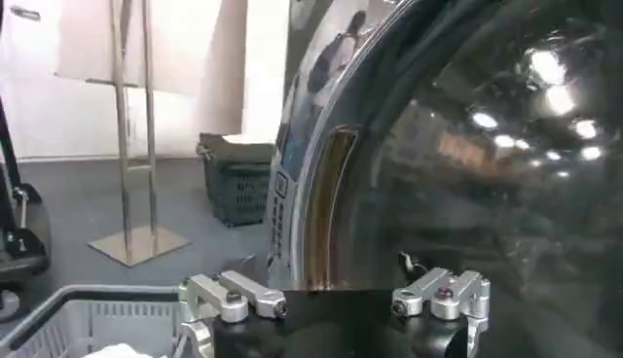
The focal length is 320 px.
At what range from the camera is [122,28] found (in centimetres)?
111.9

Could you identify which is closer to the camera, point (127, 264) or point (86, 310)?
point (86, 310)

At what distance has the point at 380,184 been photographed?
0.273 meters

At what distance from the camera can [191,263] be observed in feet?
3.904

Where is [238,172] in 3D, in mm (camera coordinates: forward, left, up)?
(1463, 344, 50)

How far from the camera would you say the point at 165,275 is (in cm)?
110.1

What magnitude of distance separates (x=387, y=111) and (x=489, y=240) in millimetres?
127

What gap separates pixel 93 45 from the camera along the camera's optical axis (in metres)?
1.081

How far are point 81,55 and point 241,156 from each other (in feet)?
2.238

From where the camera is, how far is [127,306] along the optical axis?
2.171 feet

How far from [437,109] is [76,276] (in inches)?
48.94

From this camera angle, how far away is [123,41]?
3.724ft

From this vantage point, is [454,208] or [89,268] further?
[89,268]

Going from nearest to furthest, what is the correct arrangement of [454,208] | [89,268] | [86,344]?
[454,208], [86,344], [89,268]

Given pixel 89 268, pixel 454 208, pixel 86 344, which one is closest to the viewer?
pixel 454 208

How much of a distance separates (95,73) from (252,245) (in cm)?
86.8

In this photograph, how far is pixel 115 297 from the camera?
656 mm

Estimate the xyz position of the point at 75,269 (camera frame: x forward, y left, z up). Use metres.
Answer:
(1.074, 0.817, -0.296)

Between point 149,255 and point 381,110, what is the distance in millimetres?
1234

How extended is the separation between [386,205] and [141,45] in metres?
1.275

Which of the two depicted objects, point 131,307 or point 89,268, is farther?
point 89,268

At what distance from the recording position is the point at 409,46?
0.690ft

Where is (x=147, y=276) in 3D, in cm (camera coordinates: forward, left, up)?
(108.5, 57.3, -32.1)
